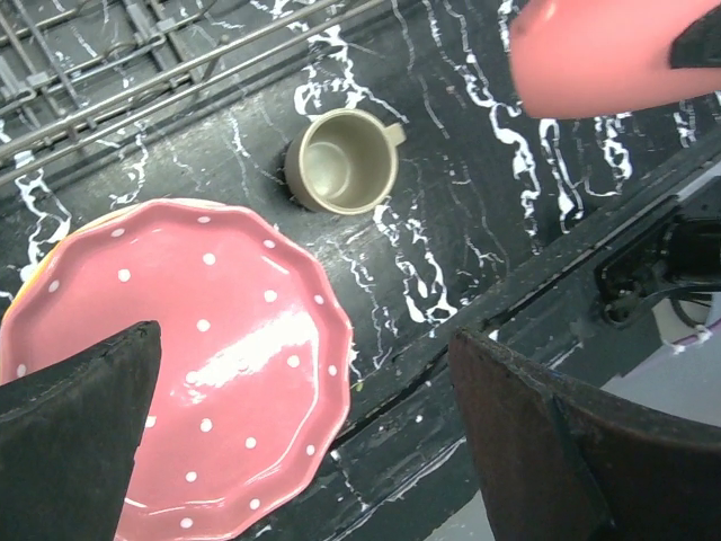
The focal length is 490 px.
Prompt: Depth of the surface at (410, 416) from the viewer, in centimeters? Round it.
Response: 41cm

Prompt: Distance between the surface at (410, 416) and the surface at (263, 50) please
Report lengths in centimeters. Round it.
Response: 30cm

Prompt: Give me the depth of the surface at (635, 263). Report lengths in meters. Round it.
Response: 0.49m

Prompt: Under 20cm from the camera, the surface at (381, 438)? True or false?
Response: False

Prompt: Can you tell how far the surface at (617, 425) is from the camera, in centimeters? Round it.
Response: 8cm

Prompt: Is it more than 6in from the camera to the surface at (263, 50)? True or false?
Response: True

